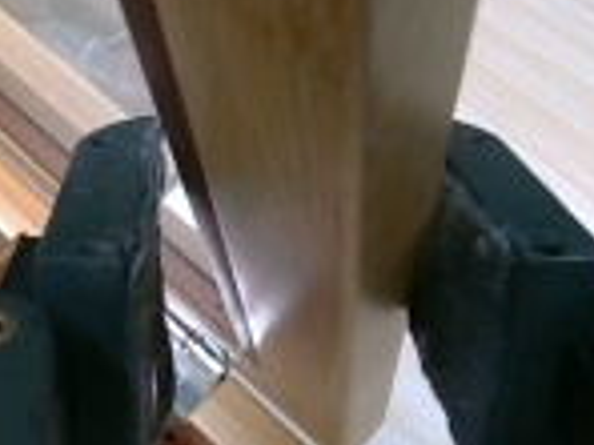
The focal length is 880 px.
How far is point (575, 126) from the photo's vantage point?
0.31 meters

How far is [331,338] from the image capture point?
0.10 metres

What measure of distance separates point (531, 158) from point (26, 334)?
0.26m

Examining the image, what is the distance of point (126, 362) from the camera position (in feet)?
0.25

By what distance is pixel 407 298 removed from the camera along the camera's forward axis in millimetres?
101

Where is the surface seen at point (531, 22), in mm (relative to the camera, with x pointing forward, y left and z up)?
(335, -88, 76)

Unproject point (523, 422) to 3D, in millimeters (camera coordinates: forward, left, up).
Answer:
(83, -20, -18)

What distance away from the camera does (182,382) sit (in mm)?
173

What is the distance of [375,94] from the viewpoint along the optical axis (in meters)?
0.06

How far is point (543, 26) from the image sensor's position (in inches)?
13.18

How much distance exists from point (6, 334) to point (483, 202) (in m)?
0.04

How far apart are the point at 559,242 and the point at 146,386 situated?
0.127 ft

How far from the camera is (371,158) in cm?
6.7

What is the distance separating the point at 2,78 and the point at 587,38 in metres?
0.23

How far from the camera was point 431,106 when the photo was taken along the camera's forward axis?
6.9cm

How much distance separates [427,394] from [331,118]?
20.2cm

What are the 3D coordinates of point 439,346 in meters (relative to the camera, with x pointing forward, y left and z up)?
(0.093, -0.014, -0.013)
